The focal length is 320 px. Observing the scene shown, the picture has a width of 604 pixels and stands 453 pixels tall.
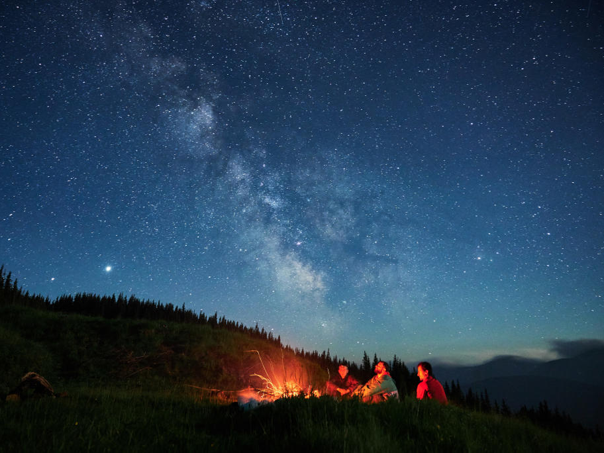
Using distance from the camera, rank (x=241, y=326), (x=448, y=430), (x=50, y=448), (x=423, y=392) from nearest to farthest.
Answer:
1. (x=50, y=448)
2. (x=448, y=430)
3. (x=423, y=392)
4. (x=241, y=326)

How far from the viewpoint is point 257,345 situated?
101 feet

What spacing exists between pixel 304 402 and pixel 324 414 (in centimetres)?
51

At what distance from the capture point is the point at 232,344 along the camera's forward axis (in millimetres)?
26960

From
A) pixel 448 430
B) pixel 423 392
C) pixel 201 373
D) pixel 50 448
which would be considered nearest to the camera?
pixel 50 448

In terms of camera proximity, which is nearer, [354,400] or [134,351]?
[354,400]

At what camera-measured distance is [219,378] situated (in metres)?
21.0

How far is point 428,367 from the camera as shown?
885 cm

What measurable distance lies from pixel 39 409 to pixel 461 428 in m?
7.54

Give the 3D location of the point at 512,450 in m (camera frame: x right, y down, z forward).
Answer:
(2.97, 3.19, 4.49)

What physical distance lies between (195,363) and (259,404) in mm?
17634

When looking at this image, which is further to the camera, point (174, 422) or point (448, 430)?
point (174, 422)

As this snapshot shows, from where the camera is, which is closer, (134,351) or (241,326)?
(134,351)

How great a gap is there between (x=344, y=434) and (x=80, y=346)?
22193 mm

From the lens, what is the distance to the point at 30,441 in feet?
12.8

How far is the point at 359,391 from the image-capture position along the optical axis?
31.0 ft

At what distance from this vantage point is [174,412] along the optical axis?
7.10 metres

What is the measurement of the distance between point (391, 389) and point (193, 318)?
55.2 m

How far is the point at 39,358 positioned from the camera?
51.9ft

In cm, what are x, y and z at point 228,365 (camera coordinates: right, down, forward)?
(-551, 1043, 2326)

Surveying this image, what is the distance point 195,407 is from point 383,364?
17.4 feet

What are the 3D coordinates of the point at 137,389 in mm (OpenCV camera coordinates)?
(-6926, 6923, 13064)

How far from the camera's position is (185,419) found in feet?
20.5
